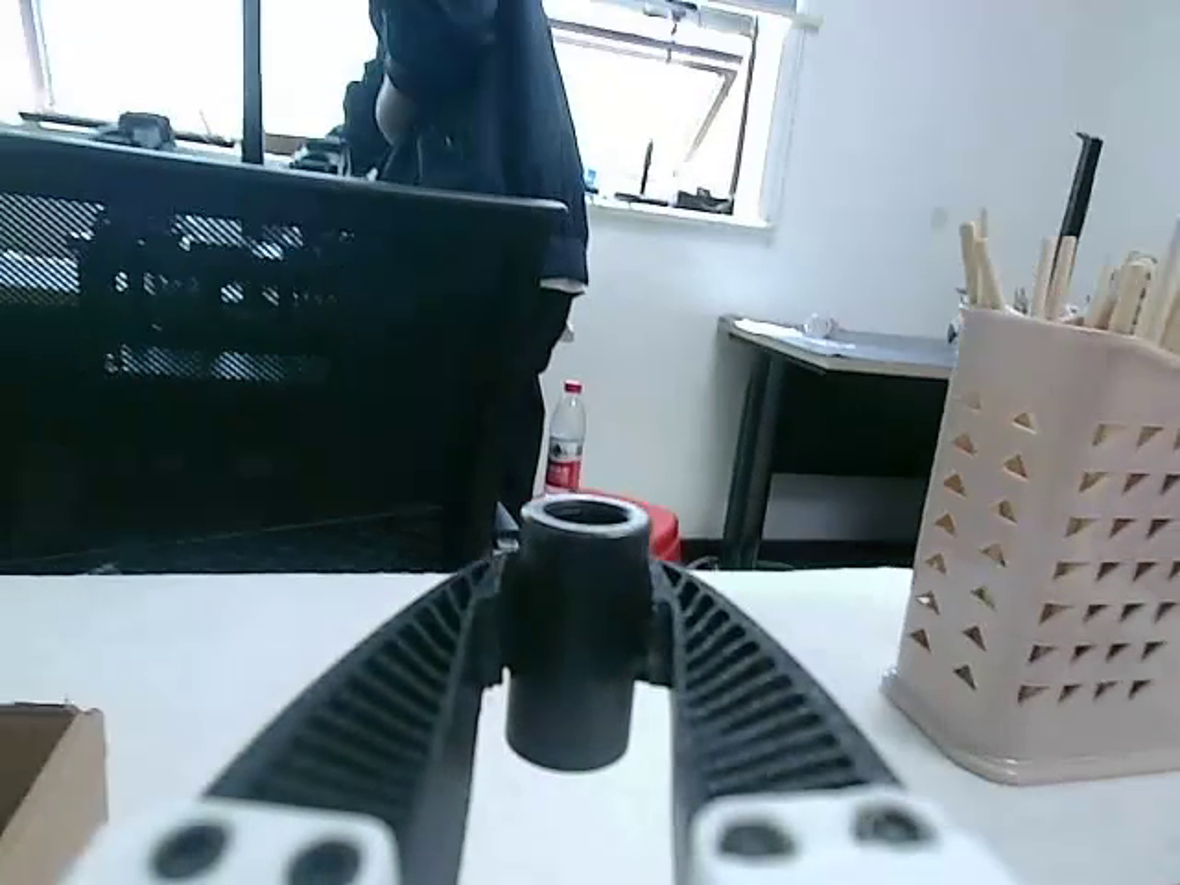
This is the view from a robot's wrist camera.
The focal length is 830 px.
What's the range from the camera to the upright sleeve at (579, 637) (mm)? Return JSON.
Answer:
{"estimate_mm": 117}
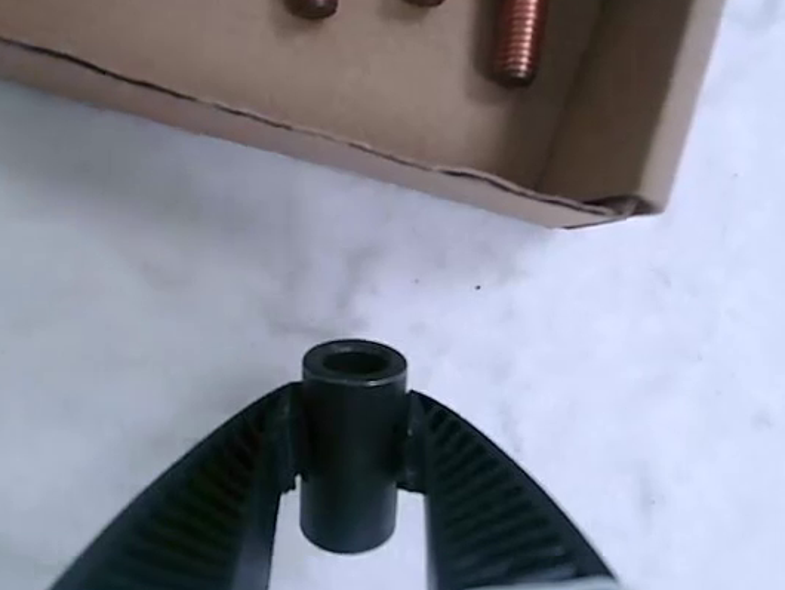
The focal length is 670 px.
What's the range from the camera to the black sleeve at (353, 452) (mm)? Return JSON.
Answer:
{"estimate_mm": 123}
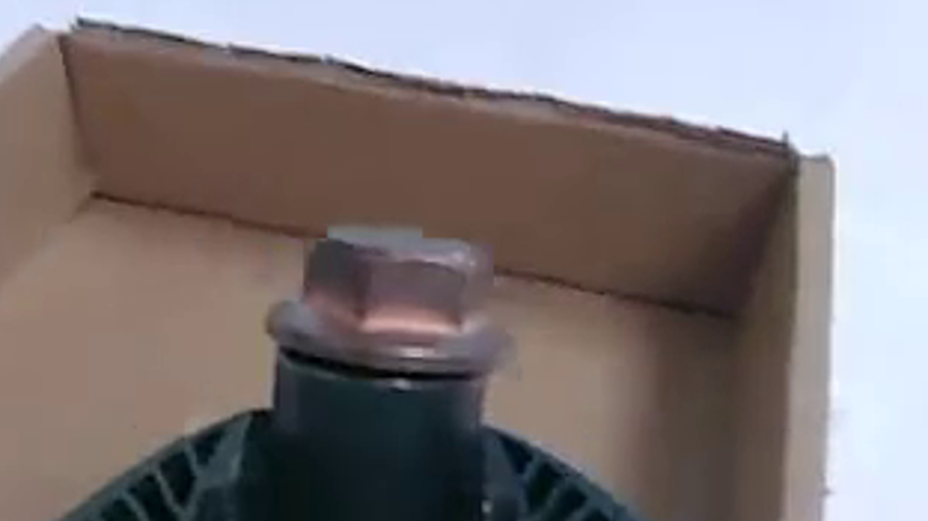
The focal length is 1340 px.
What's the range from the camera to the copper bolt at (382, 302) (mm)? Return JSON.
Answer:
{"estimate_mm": 116}
